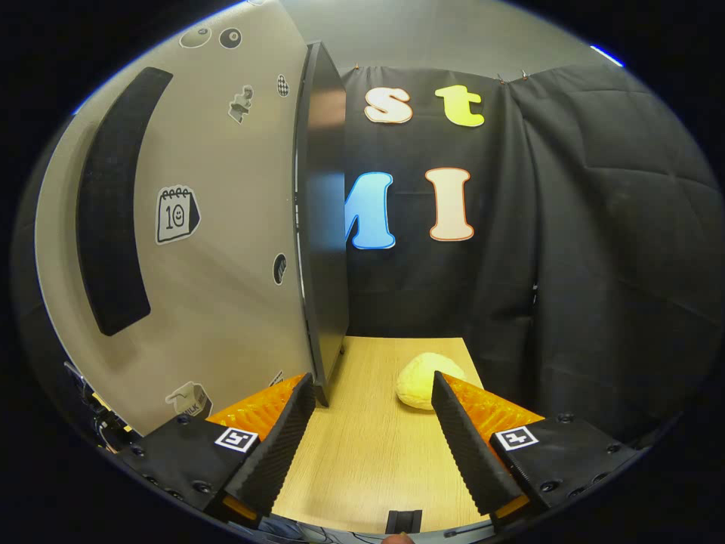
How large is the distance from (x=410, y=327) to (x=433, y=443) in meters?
0.537

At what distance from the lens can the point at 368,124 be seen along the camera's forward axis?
28.24 inches

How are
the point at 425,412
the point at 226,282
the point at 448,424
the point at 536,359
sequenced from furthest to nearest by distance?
the point at 536,359 → the point at 425,412 → the point at 226,282 → the point at 448,424

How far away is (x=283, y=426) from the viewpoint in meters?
0.080

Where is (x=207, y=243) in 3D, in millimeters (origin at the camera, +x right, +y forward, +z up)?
(-123, 162, 26)

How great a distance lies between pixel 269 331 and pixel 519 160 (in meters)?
0.937

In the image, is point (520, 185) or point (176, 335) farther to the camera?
point (520, 185)

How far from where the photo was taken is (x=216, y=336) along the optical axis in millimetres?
172

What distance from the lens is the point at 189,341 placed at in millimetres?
140

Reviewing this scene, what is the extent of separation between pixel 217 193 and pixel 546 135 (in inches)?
37.69

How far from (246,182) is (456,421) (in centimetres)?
26.0

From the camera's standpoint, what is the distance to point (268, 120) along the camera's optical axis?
0.206 metres

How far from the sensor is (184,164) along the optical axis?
12.1 cm

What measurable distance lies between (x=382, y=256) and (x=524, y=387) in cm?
76.1

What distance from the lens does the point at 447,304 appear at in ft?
2.622

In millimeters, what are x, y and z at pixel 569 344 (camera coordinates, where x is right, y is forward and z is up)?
(641, 511, -253)

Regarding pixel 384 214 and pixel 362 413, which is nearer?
pixel 362 413

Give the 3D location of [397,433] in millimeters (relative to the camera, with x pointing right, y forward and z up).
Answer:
(61, 347, -334)

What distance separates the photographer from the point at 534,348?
627 mm

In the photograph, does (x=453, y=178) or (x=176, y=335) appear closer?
(x=176, y=335)

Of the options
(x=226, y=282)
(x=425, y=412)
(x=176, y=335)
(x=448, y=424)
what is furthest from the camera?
(x=425, y=412)

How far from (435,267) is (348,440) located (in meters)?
0.636

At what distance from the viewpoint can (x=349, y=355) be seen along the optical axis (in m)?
0.657
